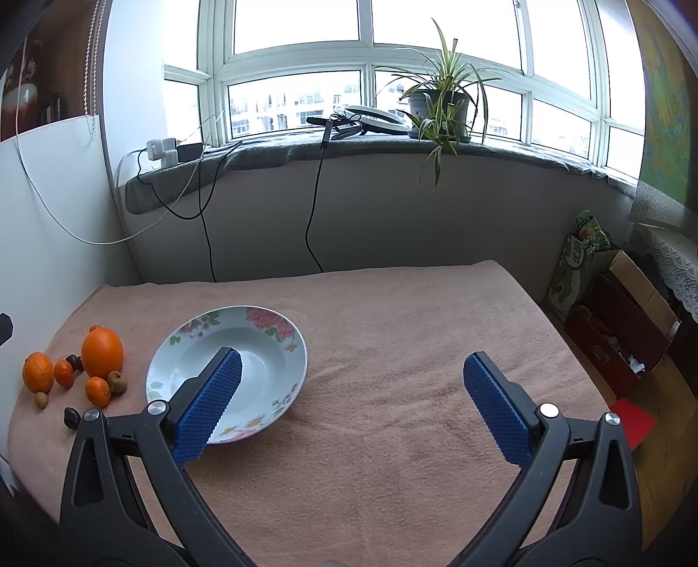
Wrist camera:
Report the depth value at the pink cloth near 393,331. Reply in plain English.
Somewhere near 31.1 cm.

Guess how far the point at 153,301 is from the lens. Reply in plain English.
Its depth is about 36.8 cm.

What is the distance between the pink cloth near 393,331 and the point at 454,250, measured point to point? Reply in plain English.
They're about 34.5 cm apart.

